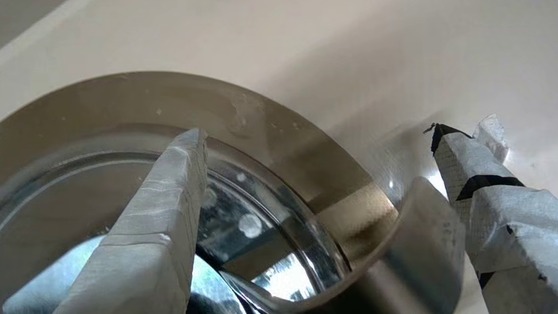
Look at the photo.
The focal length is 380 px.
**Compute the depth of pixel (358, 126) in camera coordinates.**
6.4 inches.

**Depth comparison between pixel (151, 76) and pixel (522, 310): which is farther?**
Pixel (151, 76).

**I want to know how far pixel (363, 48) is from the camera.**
6.3 inches.

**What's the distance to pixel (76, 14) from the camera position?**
7.3 inches.

